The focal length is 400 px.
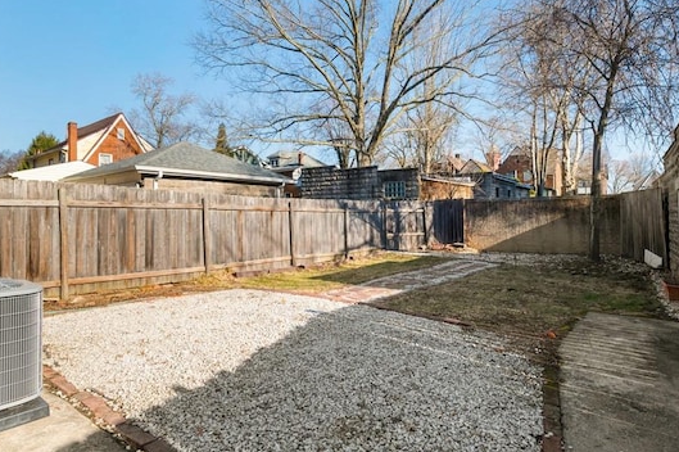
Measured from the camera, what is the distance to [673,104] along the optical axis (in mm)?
7929

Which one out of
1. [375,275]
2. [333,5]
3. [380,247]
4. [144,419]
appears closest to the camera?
[144,419]

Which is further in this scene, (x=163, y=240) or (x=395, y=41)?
(x=395, y=41)

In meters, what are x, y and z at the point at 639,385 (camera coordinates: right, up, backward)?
(2.33, -1.24, -3.05)

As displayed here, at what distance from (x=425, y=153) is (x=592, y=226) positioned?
17300mm

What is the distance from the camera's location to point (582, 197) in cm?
1250

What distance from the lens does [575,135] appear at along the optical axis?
843 inches

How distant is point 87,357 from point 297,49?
16.4 meters

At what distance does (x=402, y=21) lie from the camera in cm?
1756

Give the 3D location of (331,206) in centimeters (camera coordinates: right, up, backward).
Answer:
(-22, 60, -1180)

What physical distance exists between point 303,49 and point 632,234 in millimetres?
14215

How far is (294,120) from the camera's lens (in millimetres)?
18128

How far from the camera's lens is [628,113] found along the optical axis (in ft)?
28.9

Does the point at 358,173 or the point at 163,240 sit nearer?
the point at 163,240

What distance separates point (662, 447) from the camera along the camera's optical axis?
7.33ft

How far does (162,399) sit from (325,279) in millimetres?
6106

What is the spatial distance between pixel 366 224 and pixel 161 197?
7176 millimetres

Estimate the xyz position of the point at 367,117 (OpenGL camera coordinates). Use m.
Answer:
(1.44, 5.50, -20.02)

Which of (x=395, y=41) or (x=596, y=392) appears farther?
(x=395, y=41)

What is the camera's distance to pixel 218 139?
16927mm

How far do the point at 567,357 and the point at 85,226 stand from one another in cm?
706

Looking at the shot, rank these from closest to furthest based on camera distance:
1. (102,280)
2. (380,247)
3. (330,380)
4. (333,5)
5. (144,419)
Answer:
(144,419) < (330,380) < (102,280) < (380,247) < (333,5)

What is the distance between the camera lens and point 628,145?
9.33m
